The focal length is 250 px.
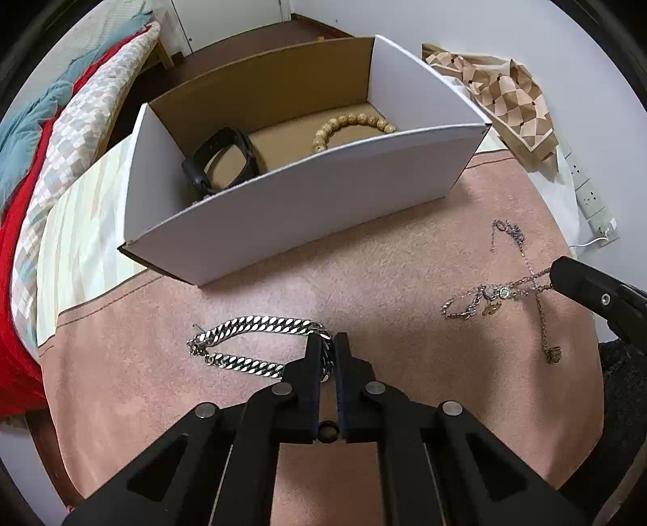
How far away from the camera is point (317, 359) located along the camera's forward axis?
0.099 meters

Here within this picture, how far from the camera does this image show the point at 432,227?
0.488 ft

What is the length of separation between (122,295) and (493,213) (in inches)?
11.37

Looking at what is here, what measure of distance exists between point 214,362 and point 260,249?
0.072 meters

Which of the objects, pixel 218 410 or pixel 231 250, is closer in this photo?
pixel 218 410

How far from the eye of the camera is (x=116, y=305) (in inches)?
5.56

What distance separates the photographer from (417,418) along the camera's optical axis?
6.6cm

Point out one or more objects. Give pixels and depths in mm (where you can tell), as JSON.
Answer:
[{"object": "white cardboard box", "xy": [307, 202], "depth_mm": 105}, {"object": "wooden bead bracelet", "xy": [352, 125]}, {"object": "heavy silver curb chain", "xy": [251, 328]}, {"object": "black watch", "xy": [222, 161], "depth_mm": 168}]

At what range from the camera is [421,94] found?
12.0 centimetres

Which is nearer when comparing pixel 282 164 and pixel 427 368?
pixel 427 368

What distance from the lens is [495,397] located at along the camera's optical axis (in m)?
0.115

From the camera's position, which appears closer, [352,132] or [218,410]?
[218,410]

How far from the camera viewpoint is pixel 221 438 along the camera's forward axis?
60 mm

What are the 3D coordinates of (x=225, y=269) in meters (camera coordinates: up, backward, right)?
(0.003, -0.136, -0.058)

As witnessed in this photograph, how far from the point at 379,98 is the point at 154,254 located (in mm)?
197

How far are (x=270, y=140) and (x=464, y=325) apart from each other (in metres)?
0.192

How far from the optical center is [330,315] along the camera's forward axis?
0.136 m

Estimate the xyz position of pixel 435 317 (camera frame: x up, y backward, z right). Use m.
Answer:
(-0.025, -0.133, 0.064)
